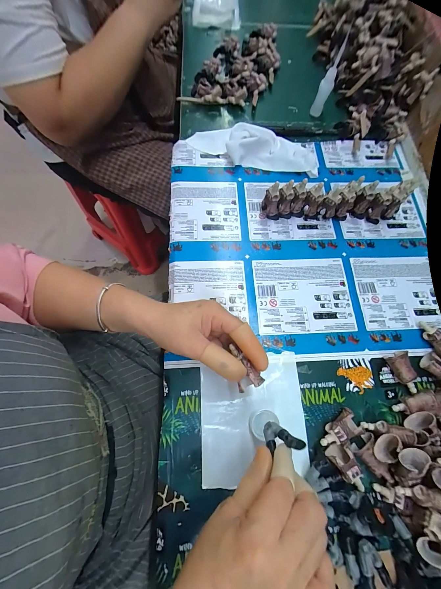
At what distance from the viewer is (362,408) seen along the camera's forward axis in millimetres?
286

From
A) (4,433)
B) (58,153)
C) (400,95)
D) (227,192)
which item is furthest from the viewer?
(58,153)

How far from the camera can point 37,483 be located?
6.27 inches

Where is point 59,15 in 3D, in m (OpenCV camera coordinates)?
(-0.281, -0.487, 0.406)

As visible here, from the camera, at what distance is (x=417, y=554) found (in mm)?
219

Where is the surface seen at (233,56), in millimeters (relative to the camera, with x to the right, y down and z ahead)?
(25, -468, 457)

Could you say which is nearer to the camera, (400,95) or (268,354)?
(268,354)

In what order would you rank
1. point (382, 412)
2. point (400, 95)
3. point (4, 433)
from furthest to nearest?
point (400, 95) → point (382, 412) → point (4, 433)

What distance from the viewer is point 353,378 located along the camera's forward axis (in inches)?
11.65

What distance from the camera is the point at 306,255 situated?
34.7 cm

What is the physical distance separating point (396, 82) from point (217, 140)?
0.345 metres

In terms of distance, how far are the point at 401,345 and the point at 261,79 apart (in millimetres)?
513

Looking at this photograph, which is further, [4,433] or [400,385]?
[400,385]

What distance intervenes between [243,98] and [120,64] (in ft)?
0.740

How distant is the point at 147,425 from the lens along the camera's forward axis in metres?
0.329

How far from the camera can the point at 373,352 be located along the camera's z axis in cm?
30.6

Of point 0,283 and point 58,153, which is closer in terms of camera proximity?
point 0,283

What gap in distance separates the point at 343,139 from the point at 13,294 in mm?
545

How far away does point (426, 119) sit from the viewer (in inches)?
15.85

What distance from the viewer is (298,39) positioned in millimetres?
488

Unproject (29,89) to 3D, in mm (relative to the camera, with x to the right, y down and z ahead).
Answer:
(-300, -322, 366)

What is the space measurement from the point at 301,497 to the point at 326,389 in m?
0.136

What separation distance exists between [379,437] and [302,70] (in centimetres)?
65.5
